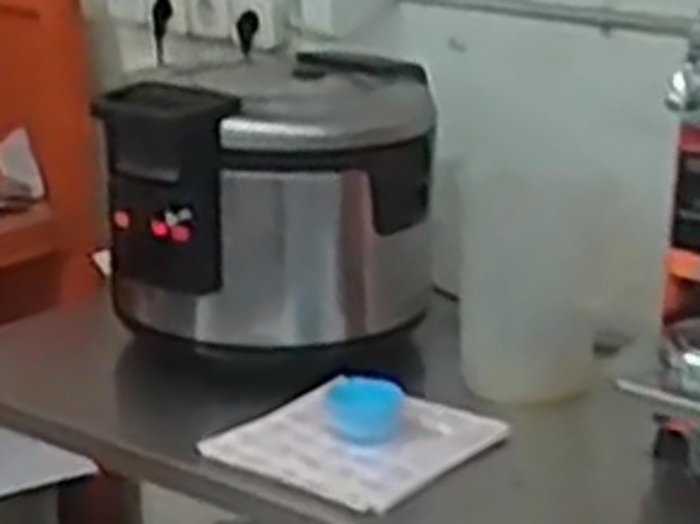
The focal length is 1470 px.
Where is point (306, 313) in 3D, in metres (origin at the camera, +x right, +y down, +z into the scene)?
(-0.056, 0.067, 1.912)

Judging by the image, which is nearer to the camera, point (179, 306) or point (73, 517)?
point (179, 306)

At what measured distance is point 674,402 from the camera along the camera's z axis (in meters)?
1.494

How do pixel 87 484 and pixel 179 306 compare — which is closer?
pixel 179 306

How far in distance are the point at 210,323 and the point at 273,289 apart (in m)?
0.123

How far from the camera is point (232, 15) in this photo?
2.248 metres

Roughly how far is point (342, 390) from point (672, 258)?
1.433 feet

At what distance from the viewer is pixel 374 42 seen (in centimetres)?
236.3

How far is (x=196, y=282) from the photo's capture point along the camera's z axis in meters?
1.845

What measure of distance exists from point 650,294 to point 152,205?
0.589 meters

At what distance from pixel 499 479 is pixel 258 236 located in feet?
1.529

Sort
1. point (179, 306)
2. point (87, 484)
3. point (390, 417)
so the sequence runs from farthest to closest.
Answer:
point (87, 484), point (179, 306), point (390, 417)

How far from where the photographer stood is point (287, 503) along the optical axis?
5.192 feet

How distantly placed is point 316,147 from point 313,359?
0.848ft

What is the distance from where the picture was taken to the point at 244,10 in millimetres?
2241

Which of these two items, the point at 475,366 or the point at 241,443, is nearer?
the point at 241,443

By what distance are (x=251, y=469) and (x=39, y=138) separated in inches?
52.37

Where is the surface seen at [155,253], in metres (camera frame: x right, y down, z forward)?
(-0.243, -0.009, 1.879)

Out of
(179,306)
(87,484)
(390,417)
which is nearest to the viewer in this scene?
(390,417)

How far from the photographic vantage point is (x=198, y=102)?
5.599ft

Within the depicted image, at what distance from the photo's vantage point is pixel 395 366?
2.087 m

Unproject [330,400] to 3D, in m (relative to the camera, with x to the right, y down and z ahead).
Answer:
(-0.023, 0.167, 1.774)

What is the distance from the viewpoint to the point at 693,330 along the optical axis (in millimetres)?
1556
